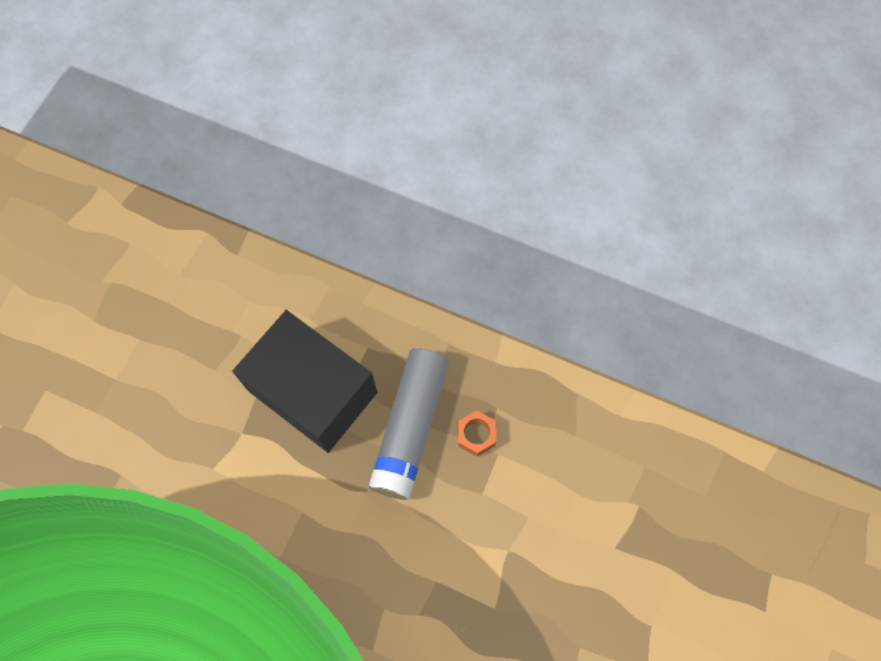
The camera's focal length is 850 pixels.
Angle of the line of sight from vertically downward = 20°
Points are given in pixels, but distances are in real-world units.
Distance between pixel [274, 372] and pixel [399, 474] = 0.053 meters
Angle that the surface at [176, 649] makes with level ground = 33°
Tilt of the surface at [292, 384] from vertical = 90°
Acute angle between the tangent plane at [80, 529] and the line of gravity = 23°
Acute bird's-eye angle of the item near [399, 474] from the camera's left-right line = 75°
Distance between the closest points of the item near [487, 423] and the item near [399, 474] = 0.009 meters
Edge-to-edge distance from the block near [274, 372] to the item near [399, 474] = 0.008 meters
